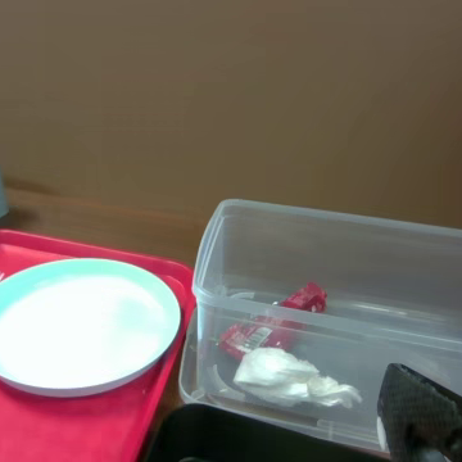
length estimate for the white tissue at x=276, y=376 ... 71 millimetres
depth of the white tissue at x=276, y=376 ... 295 millimetres
